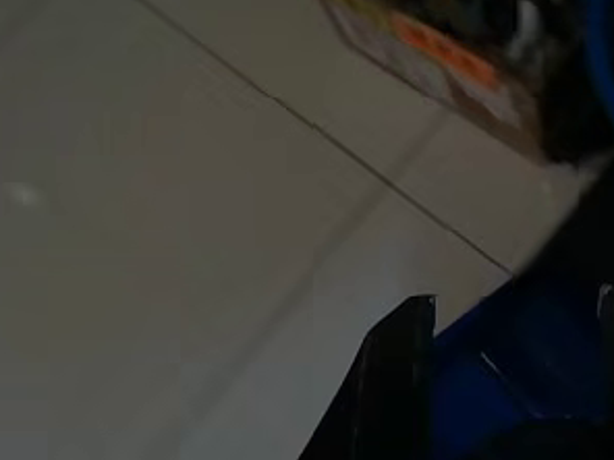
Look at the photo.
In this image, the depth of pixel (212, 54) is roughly 857 mm.
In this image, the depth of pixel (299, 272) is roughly 762 mm.
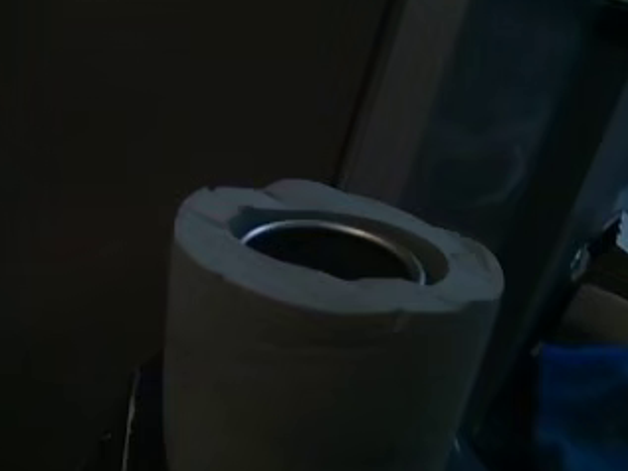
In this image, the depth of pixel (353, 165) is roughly 679 mm.
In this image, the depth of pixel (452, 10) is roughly 616 mm.
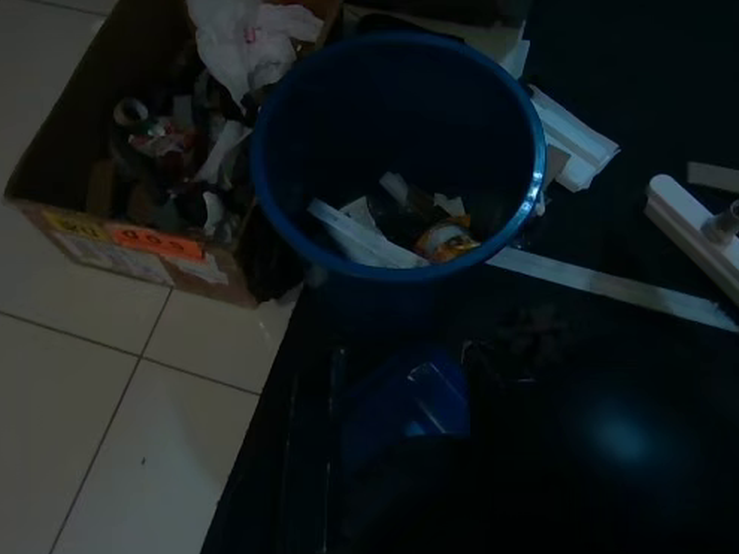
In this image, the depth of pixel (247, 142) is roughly 677 mm.
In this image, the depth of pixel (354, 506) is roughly 83 mm.
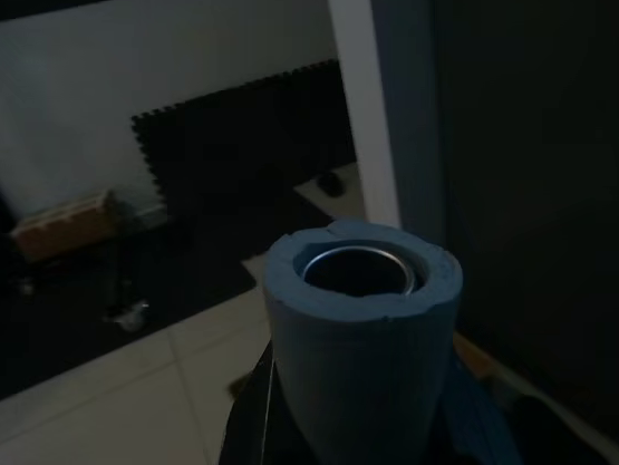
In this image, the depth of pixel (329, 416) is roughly 62 mm.
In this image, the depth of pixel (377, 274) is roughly 73 mm.
